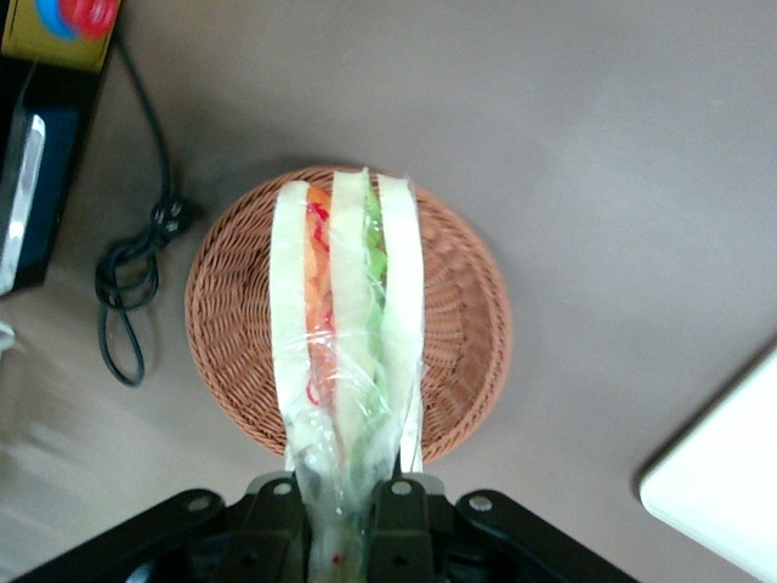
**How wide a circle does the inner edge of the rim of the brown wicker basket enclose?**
around 10.5 inches

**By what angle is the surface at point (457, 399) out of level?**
around 62 degrees

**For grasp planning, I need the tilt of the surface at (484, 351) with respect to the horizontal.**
around 68 degrees

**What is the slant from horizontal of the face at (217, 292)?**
around 58 degrees

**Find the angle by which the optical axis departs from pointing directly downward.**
around 19 degrees

